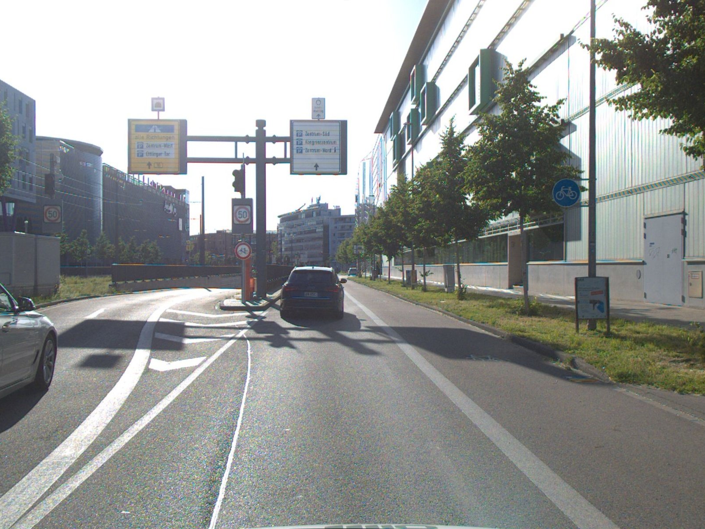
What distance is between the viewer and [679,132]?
986 cm

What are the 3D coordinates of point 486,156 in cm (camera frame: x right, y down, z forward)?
(375, -288, 1988)

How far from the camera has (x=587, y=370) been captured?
1117 centimetres

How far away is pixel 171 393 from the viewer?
27.2 feet

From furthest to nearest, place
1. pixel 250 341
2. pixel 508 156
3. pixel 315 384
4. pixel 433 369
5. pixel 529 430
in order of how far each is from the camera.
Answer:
pixel 508 156 > pixel 250 341 > pixel 433 369 > pixel 315 384 > pixel 529 430

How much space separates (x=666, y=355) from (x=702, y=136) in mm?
3344

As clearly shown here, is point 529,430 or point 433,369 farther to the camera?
point 433,369

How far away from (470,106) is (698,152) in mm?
38517

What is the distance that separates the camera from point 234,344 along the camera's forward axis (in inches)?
532

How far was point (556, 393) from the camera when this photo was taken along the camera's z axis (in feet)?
29.9

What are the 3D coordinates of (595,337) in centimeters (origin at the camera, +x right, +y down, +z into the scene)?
(470, 134, 1382)

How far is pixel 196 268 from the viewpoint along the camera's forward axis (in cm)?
6328

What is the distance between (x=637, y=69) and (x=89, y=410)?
843cm

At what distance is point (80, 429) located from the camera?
6.47 meters

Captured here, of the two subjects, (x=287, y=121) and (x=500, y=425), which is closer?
(x=500, y=425)

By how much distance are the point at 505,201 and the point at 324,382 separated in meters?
13.2

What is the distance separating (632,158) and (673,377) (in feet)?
55.0

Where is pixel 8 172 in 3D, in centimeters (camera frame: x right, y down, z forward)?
(-1014, -260, 2083)

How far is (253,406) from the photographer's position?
7.81 metres

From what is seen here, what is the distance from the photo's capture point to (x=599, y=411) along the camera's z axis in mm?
7872

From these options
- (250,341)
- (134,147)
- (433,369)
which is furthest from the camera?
(134,147)

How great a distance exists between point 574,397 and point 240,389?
4151 mm
